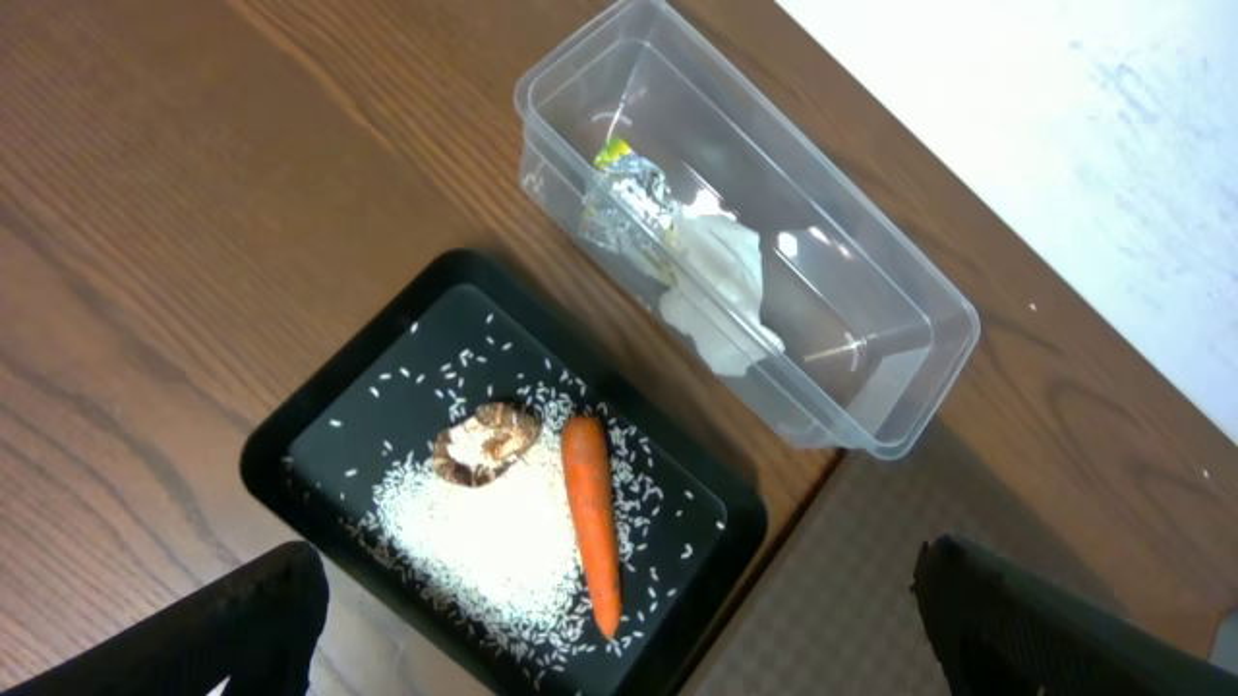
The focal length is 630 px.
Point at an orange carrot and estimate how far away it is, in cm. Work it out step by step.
Pixel: (587, 464)
Edges: (579, 416), (612, 636)
Apparent span = √((612 - 579)² + (636 - 416)²) = 222 px
Physical span ≈ 13.6 cm
Depth = focal length · physical span / apparent span = 630 · 13.6 / 222 = 38.6 cm
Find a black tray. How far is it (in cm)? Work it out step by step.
Pixel: (298, 455)
Edges: (341, 350), (696, 649)
Apparent span = √((696 - 341)² + (649 - 350)²) = 464 px
Physical span ≈ 28.9 cm
Depth = focal length · physical span / apparent span = 630 · 28.9 / 464 = 39.2 cm
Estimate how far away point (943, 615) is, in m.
0.087
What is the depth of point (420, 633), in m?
0.364
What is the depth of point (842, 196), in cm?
41.7
